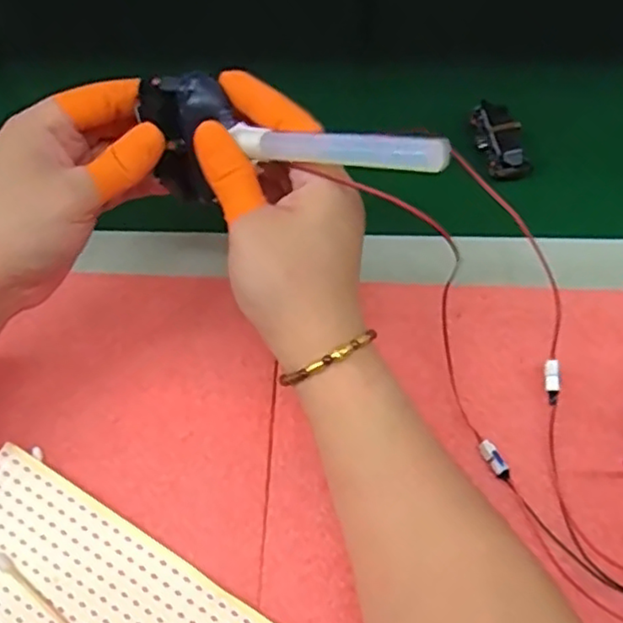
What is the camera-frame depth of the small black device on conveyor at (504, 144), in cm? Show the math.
Opposite edges: (485, 99), (504, 180)
Physical size parallel to the image plane ~ 5.2 cm
Size in the image = sqrt((504 - 485)**2 + (180 - 99)**2) = 83 px
Focal length ~ 650 px
Depth = focal length * physical size / size in the image = 650 * 5.2 / 83 = 40.7 cm
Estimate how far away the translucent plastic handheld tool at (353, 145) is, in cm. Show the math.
Opposite edges: (235, 140), (450, 157)
Physical size parallel to the image plane ~ 8.7 cm
Size in the image = sqrt((450 - 235)**2 + (157 - 140)**2) = 216 px
Depth = focal length * physical size / size in the image = 650 * 8.7 / 216 = 26.2 cm
